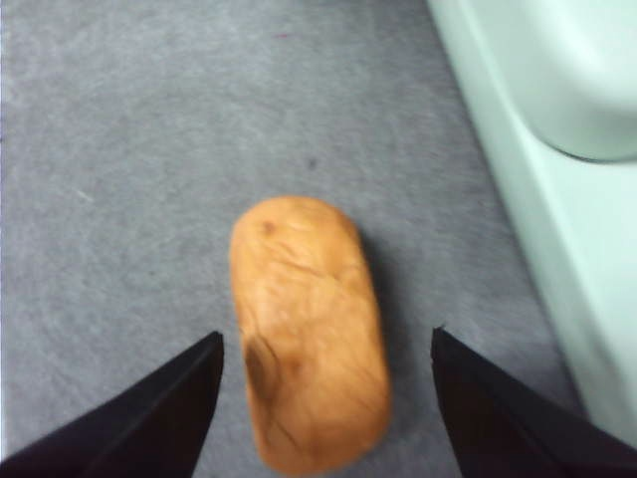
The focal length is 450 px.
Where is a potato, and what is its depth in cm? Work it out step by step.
Position in the image: (319, 393)
Edge pixels: (241, 343), (378, 323)
Apparent span = √((378 - 241)² + (343 - 323)²) = 138 px
True span ≈ 4.2 cm
Depth = focal length · true span / apparent span = 450 · 4.2 / 138 = 13.7 cm
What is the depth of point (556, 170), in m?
0.141
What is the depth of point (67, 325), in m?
0.181
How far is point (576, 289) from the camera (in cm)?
13.7
